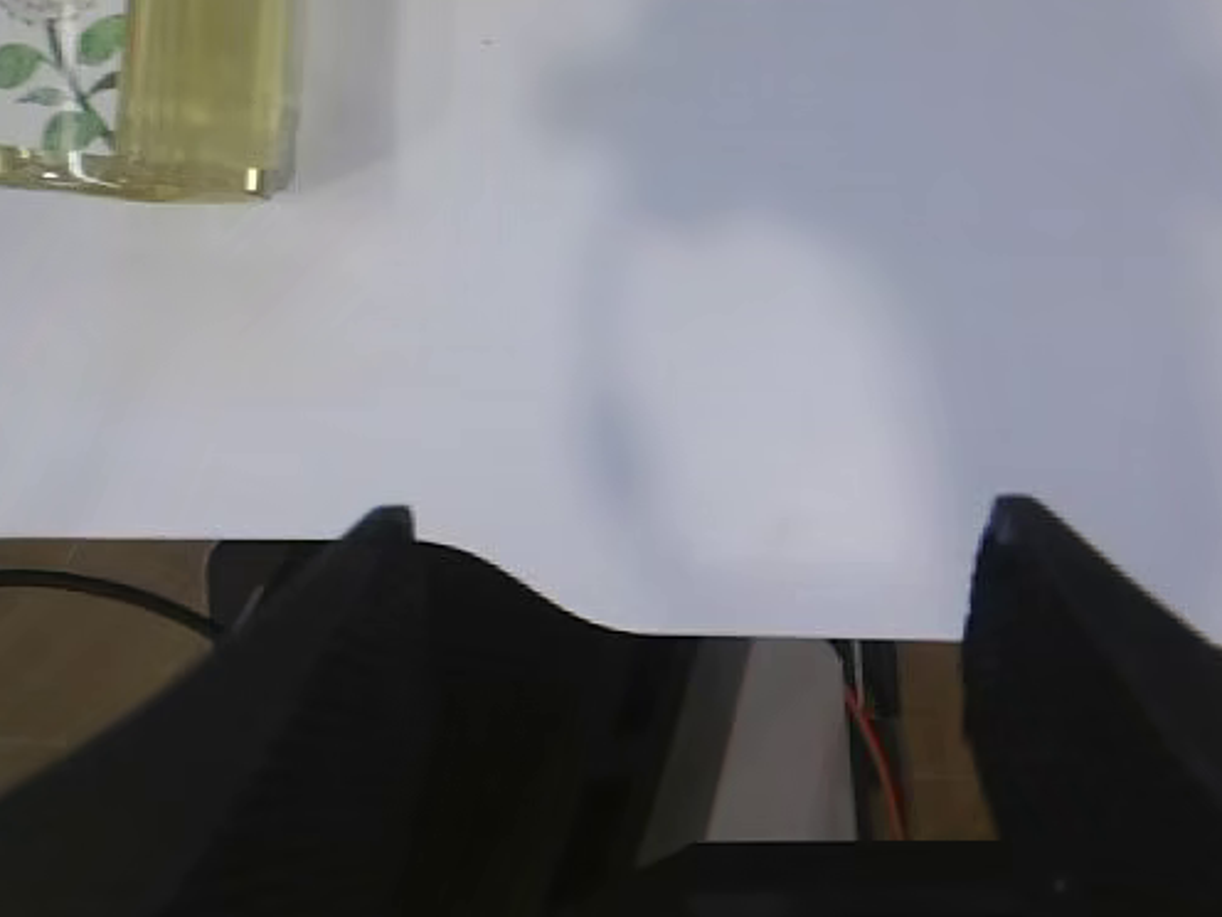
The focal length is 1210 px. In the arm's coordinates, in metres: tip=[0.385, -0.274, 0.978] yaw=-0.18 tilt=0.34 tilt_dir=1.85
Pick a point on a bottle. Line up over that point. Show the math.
Bottle: at (131, 20)
Spot straight below the gripper: (786, 289)
Gap right in the image ≈ -0.141 m
Gap up in the image ≈ 0.063 m
Image right, in the arm's axes = (cos(yaw), sin(yaw)) = (cos(-0.18), sin(-0.18)) = (0.984, -0.179)
Image up, in the arm's axes = (-sin(yaw), cos(yaw)) = (0.179, 0.984)
Move = gap right · image right + gap up · image up = -0.141 · (0.984, -0.179) + 0.063 · (0.179, 0.984) = (-0.127, 0.087) m
Goal = tip + move = (0.385, -0.274) + (-0.127, 0.087) = (0.258, -0.187) m
Distance to move = √((-0.127)² + 0.087²) = 0.154 m
Already lined up (within 0.02 m)? 0.154 ≥ 0.02, so no
